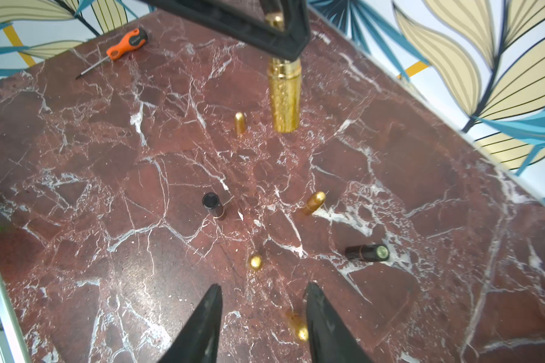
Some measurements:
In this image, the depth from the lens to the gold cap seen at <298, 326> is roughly 0.22 m.
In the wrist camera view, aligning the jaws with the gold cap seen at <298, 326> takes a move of 0.04 m right and 0.14 m down.
